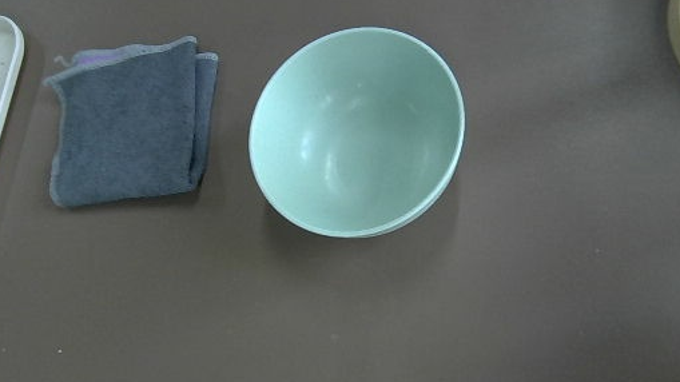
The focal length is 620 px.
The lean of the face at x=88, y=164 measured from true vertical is 89 degrees.
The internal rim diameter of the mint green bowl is 126 millimetres.
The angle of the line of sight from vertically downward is 26 degrees.
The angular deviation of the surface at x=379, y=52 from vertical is 27 degrees.
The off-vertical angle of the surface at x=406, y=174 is 79 degrees.
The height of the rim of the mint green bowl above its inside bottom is 49 millimetres.
